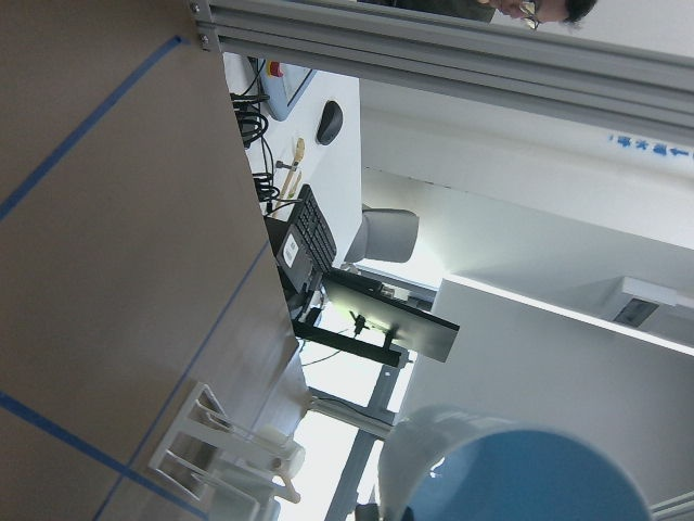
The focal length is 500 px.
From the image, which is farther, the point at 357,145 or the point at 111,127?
the point at 357,145

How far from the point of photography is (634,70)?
38.6 centimetres

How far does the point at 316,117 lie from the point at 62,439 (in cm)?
86.2

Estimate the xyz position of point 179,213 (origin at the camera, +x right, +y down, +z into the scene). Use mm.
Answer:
(-194, -58, 583)

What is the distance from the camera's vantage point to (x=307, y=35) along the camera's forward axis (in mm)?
470

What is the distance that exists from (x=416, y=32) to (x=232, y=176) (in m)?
0.334

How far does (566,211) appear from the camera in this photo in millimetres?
2272

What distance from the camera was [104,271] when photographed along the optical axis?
1.622 ft

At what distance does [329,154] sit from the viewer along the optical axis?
4.345ft

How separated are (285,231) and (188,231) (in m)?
0.418

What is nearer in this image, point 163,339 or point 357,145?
point 163,339

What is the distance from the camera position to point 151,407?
2.140 ft

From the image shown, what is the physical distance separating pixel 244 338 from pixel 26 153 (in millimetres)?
548

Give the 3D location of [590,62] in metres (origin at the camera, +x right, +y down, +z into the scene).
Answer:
(0.191, -0.158, 0.395)

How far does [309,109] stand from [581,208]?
5.314 feet

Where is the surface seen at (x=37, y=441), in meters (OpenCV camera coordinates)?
(-0.292, 0.168, 0.473)

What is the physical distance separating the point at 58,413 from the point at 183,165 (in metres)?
0.284

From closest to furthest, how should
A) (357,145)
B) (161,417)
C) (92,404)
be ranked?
(92,404) < (161,417) < (357,145)

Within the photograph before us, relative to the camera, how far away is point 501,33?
41.8 centimetres

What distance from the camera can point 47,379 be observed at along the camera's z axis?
0.463 meters

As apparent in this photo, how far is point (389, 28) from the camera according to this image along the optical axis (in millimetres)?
435

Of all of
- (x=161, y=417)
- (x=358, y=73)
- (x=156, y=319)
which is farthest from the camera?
(x=161, y=417)

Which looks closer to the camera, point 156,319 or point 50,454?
point 50,454
